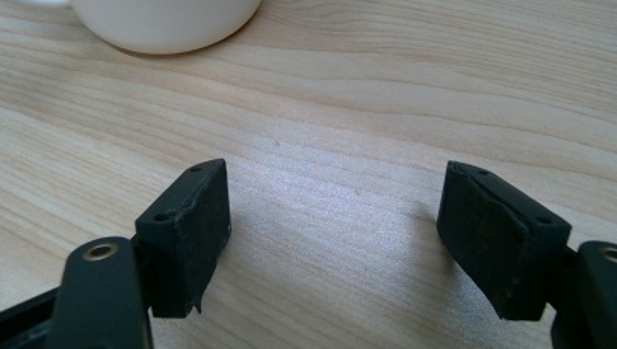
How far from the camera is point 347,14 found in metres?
0.16

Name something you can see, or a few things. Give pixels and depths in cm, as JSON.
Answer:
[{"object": "mug", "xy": [162, 17], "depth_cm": 12.3}]

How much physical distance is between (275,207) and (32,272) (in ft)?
0.25

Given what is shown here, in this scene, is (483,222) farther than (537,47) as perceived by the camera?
No

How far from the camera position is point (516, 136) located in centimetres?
12.4

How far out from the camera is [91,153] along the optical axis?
0.12 m

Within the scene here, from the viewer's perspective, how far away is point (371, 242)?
10.5 centimetres

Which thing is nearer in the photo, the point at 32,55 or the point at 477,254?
the point at 477,254

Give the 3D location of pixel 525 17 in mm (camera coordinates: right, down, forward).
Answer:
(105, -76, 157)

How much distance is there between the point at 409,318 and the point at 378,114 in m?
0.07

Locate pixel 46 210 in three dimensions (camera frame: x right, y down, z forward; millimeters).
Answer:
(-87, 12, 108)

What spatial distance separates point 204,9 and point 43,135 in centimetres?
7.7

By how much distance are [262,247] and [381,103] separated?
7.3 cm

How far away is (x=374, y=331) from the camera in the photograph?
9.3 cm

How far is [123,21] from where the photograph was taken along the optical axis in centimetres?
12.4

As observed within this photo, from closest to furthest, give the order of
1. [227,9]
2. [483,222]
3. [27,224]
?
[483,222]
[27,224]
[227,9]

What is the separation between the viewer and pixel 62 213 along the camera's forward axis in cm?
10.8

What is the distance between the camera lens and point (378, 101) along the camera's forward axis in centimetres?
13.1
